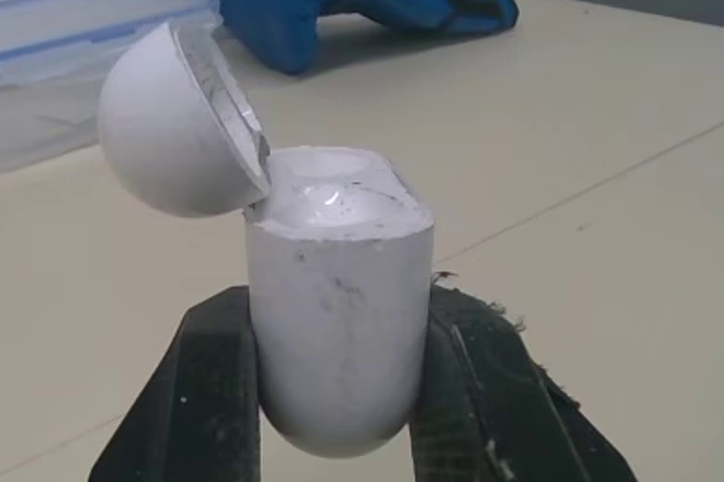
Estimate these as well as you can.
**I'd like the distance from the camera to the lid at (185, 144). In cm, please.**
7.4

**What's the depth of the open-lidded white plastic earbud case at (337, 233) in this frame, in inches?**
2.9

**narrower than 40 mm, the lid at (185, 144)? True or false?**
true

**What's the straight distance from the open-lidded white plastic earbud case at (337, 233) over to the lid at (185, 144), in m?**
0.018

